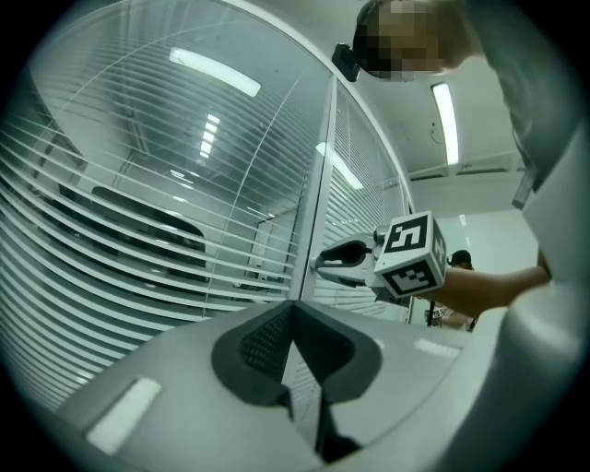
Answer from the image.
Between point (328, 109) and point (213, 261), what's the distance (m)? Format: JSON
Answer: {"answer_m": 0.614}
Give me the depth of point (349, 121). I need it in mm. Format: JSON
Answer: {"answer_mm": 558}
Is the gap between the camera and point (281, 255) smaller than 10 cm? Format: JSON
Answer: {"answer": false}
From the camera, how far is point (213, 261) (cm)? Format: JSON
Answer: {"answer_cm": 17.9}
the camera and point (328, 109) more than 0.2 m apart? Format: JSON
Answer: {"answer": true}
